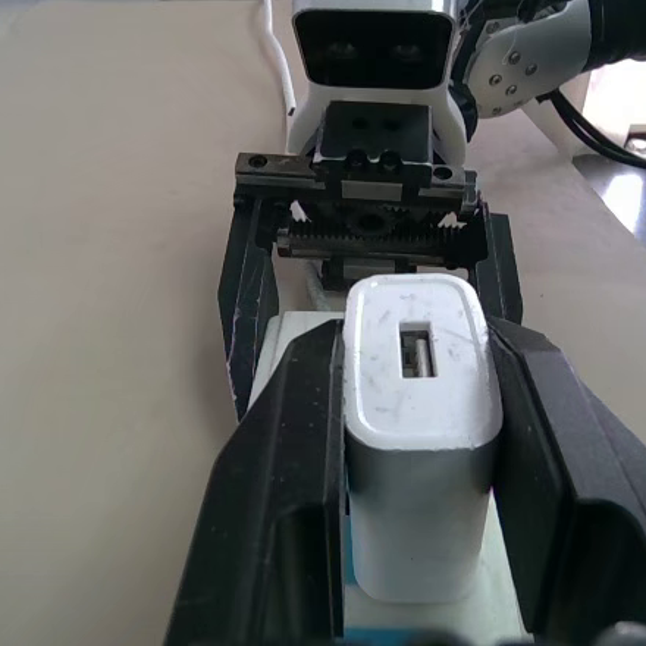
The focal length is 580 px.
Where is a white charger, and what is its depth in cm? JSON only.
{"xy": [417, 441], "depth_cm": 7.6}
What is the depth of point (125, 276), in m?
0.224
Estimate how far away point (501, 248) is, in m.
0.166
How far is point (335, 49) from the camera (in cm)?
15.1
